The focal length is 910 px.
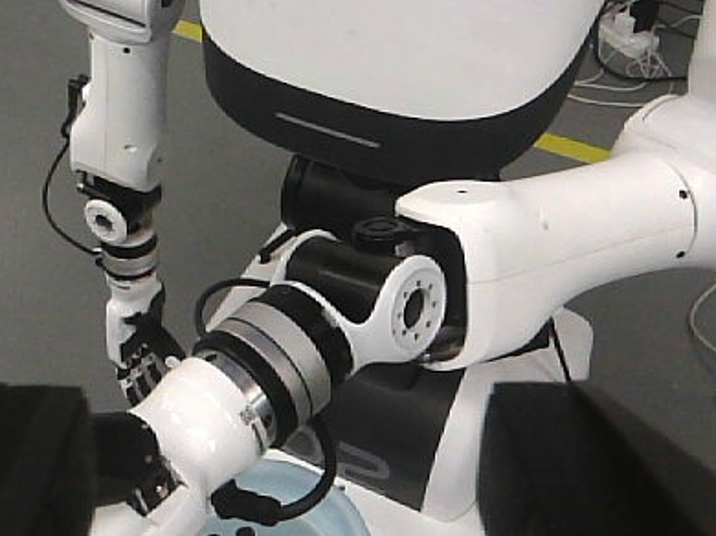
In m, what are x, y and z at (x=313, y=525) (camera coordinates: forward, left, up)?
(0.532, 0.026, -0.147)

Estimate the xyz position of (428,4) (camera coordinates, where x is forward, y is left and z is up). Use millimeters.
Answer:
(506, -40, 149)

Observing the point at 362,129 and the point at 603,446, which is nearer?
the point at 603,446

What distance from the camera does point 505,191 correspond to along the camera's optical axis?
47.9 cm

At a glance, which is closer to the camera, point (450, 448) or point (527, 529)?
point (527, 529)

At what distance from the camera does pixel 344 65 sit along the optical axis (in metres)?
0.551

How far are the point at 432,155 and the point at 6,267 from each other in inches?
46.52

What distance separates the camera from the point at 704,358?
5.034ft

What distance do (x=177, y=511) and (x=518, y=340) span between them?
21.3 cm

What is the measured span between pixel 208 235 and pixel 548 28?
1.184 metres

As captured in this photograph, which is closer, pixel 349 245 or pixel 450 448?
pixel 349 245

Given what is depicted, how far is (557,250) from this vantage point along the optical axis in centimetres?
48.4

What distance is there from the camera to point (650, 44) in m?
2.102

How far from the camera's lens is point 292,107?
0.590m

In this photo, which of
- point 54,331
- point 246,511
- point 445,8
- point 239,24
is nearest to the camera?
point 246,511

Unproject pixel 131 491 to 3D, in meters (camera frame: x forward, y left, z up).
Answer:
(0.347, 0.086, -0.085)

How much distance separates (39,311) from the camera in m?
1.490

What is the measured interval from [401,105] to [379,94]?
0.015 metres

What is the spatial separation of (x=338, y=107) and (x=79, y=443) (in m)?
0.480

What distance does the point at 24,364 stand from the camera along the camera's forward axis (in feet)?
4.654

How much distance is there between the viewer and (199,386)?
1.250ft

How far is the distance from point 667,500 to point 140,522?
28.9 cm

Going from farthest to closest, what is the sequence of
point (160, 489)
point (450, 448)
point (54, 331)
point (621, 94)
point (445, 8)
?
point (621, 94), point (54, 331), point (450, 448), point (445, 8), point (160, 489)
